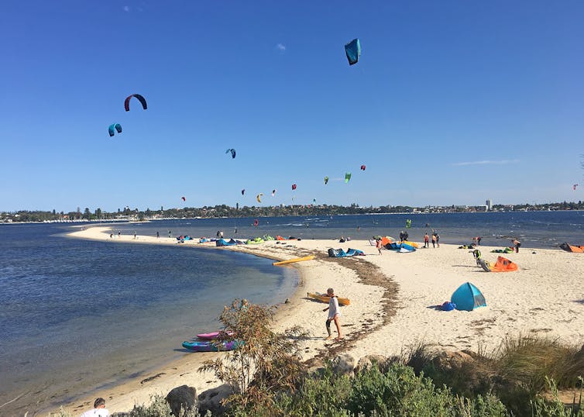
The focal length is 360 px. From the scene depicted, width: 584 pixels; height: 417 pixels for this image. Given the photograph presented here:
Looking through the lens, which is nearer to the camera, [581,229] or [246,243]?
[246,243]

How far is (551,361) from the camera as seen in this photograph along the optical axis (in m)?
5.12

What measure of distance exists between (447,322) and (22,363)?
1284 centimetres

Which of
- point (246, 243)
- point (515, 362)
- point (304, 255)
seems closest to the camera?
point (515, 362)

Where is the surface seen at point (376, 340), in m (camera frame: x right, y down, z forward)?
(2.37, 3.73, 10.06)

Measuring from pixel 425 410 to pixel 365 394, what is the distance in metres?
0.78

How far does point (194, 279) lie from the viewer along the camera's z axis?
24.0 meters

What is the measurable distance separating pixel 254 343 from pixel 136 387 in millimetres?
5715

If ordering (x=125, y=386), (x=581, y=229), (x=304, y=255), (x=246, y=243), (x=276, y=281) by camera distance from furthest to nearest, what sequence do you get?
(x=581, y=229)
(x=246, y=243)
(x=304, y=255)
(x=276, y=281)
(x=125, y=386)

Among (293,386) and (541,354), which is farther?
(541,354)

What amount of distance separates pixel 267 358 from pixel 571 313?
11739 mm

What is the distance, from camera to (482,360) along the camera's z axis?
576cm

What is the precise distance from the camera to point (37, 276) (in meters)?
28.4

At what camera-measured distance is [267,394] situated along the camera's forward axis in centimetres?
434

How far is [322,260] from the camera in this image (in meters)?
29.3

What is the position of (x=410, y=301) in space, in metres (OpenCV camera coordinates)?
(4.80, 3.76, 14.47)

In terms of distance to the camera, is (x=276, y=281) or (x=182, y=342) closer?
(x=182, y=342)

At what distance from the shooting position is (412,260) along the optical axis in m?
25.7

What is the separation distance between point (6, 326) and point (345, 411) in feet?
55.5

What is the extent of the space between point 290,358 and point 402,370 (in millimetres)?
1407

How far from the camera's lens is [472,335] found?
9938mm

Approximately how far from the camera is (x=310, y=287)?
19.2 m

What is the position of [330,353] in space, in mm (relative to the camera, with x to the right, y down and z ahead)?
(993, 3743, 9234)
